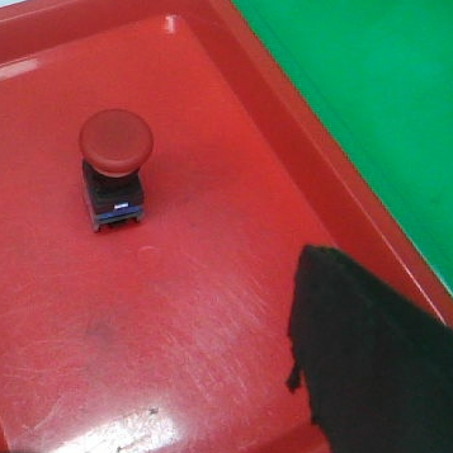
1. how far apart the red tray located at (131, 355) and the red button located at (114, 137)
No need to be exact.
5 inches
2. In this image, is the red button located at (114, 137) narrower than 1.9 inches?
yes
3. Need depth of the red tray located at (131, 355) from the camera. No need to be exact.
13 inches
